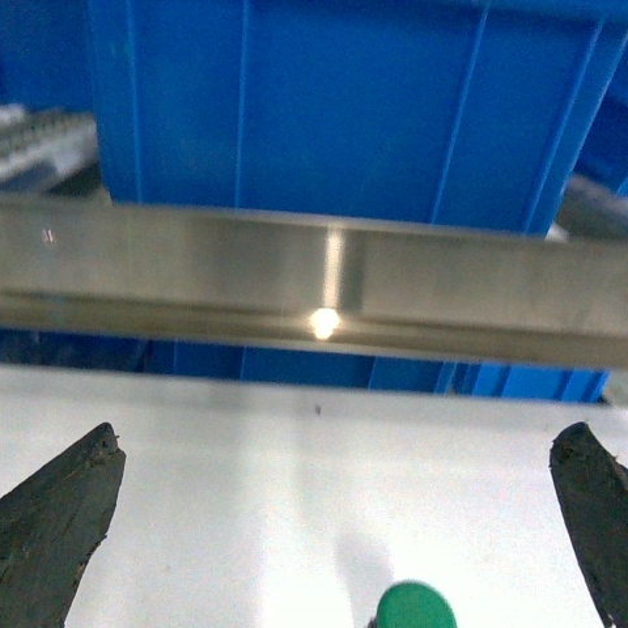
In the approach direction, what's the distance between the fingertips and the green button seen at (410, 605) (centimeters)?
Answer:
6.8 cm
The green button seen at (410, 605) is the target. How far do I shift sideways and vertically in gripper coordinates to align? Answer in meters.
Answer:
Right 0.047 m, then down 0.162 m
